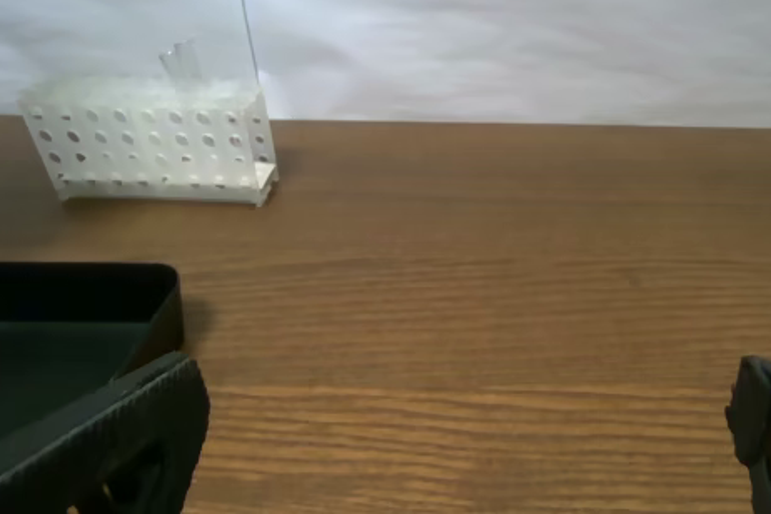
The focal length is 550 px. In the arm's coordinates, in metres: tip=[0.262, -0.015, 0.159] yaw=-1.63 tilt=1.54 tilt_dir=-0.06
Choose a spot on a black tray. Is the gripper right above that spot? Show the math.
Black tray: pixel (80, 319)
Spot straight below the gripper: below the picture
Gap right in the picture ≈ -0.243 m
Gap up in the picture ≈ 0.187 m
Picture right, in the arm's axes = (cos(yaw), sin(yaw)) = (cos(-1.63), sin(-1.63)) = (-0.059, -0.998)
Picture up, in the arm's axes = (-sin(yaw), cos(yaw)) = (0.998, -0.059)
Move = gap right × picture right + gap up × picture up = -0.243 × (-0.059, -0.998) + 0.187 × (0.998, -0.059) = (0.201, 0.231) m
Target = tip + move = (0.262, -0.015) + (0.201, 0.231) = (0.463, 0.216) m
Length of the move = √(0.201² + 0.231²) = 0.306 m
Lined up (within 0.02 m)? 0.306 ≥ 0.02, so no
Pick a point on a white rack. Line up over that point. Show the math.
White rack: pixel (141, 137)
Spot straight below the gripper: below the picture
Gap right in the picture ≈ -0.270 m
Gap up in the picture ≈ 0.339 m
Picture right, in the arm's axes = (cos(yaw), sin(yaw)) = (cos(-1.63), sin(-1.63)) = (-0.059, -0.998)
Picture up, in the arm's axes = (-sin(yaw), cos(yaw)) = (0.998, -0.059)
Move = gap right × picture right + gap up × picture up = -0.270 × (-0.059, -0.998) + 0.339 × (0.998, -0.059) = (0.354, 0.249) m
Target = tip + move = (0.262, -0.015) + (0.354, 0.249) = (0.616, 0.234) m
Length of the move = √(0.354² + 0.249²) = 0.433 m
Lined up before moving (within 0.02 m)? 0.433 ≥ 0.02, so no
